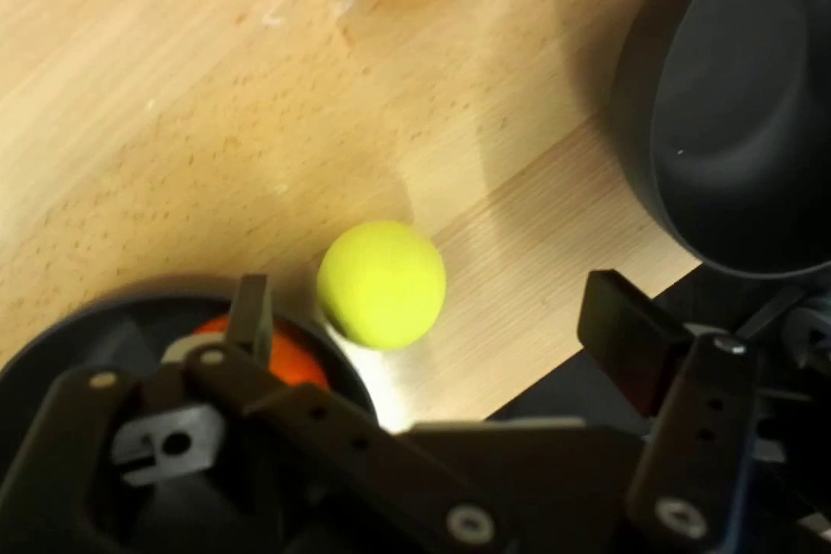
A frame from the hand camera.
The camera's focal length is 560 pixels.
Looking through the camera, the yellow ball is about 239mm away.
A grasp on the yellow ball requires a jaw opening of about 56mm.
